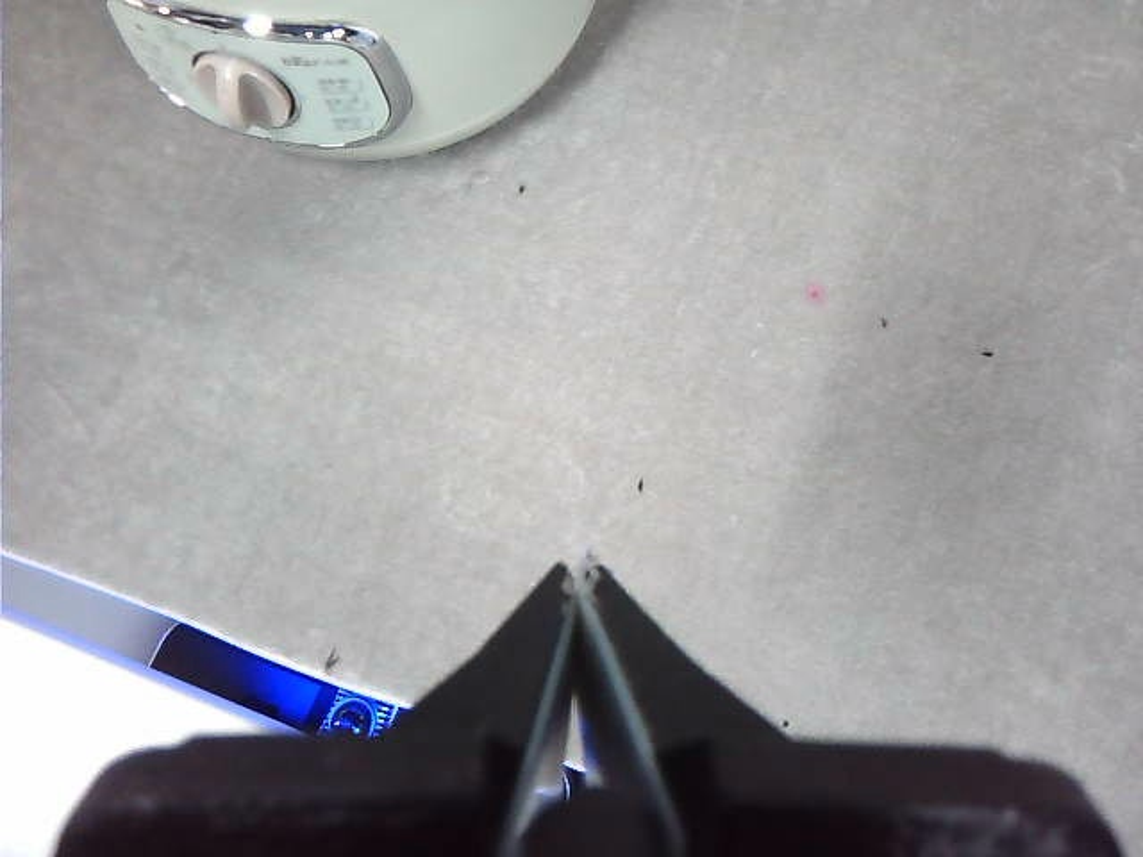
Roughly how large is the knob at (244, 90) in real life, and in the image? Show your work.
Real span ~ 3.7 cm
Opposite edges: (216, 52), (273, 128)
Span in the image = sqrt((273 - 216)**2 + (128 - 52)**2) = 95 px
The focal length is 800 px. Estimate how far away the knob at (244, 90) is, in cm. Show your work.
Distance = focal length * real span / span in the image = 800 * 3.7 / 95 = 31.2 cm
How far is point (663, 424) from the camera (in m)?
0.40
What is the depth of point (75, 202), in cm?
41.6
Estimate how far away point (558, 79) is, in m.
0.44
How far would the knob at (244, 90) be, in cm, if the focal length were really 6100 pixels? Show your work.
Distance = focal length * real span / span in the image = 6100 * 3.7 / 95 = 237.6 cm
